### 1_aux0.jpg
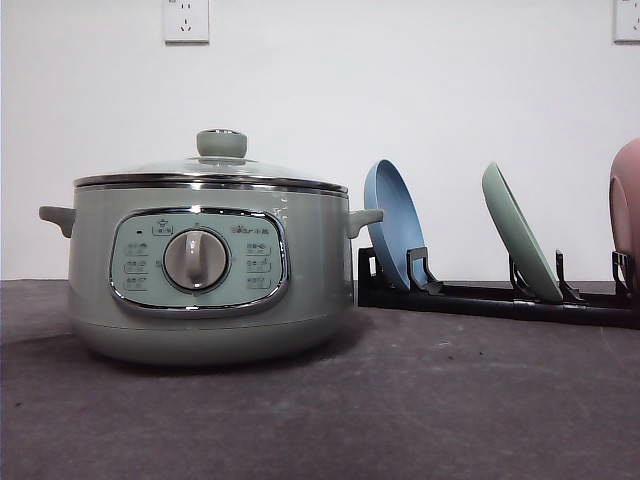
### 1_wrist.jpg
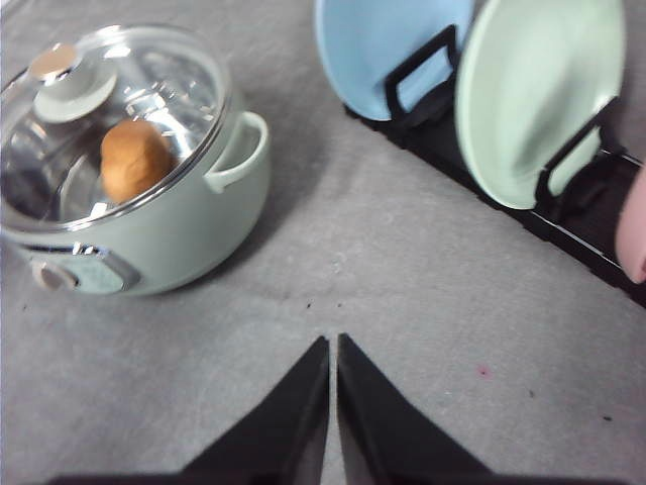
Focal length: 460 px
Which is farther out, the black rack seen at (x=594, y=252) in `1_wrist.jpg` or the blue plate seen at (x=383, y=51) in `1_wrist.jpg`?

The blue plate is deeper.

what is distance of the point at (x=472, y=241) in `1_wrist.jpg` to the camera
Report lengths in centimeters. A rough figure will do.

That's 43 cm.

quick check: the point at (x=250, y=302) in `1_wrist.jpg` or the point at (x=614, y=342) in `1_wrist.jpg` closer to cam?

The point at (x=614, y=342) in `1_wrist.jpg`, by the look of it.

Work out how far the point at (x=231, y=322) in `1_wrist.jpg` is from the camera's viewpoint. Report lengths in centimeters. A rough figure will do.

43 cm from the camera.

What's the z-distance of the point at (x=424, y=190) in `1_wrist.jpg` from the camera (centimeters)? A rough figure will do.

The point at (x=424, y=190) in `1_wrist.jpg` sits about 47 cm away.

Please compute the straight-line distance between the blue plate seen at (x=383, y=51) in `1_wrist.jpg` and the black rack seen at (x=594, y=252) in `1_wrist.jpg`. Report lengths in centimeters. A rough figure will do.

About 28 cm, straight-line.

